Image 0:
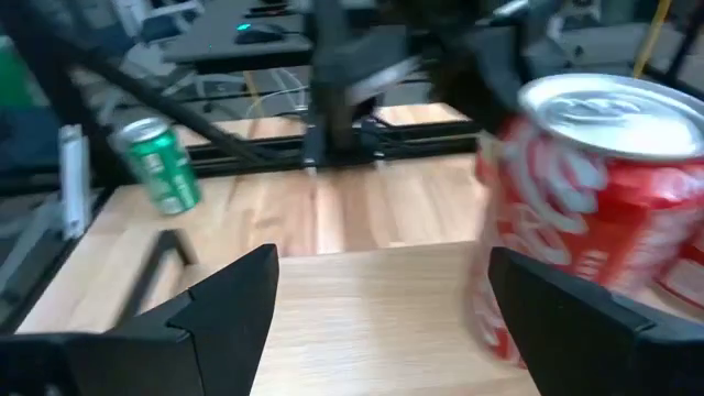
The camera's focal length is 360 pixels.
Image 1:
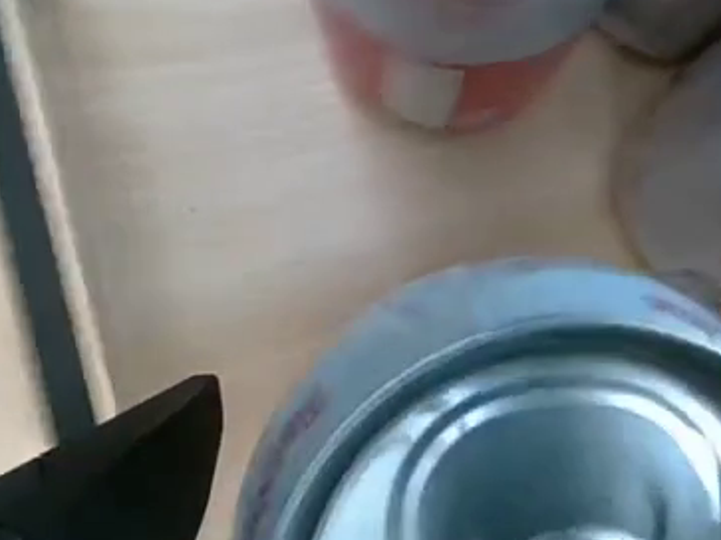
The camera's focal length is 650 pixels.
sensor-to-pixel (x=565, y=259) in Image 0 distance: 4.6 inches
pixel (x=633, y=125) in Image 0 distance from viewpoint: 4.3 inches
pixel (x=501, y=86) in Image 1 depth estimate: 5.3 inches
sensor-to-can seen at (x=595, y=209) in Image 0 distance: 4.1 inches
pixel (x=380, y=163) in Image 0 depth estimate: 22.2 inches
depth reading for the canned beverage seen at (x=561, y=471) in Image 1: 2.3 inches
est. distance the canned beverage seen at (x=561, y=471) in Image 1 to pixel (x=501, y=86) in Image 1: 3.8 inches
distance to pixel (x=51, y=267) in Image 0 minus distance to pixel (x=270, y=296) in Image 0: 13.4 inches
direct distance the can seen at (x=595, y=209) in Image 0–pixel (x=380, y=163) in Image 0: 18.3 inches
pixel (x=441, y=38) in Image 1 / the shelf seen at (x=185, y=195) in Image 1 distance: 3.7 inches
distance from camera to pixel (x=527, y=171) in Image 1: 6.8 inches
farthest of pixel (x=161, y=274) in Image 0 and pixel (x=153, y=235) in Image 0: pixel (x=153, y=235) in Image 0
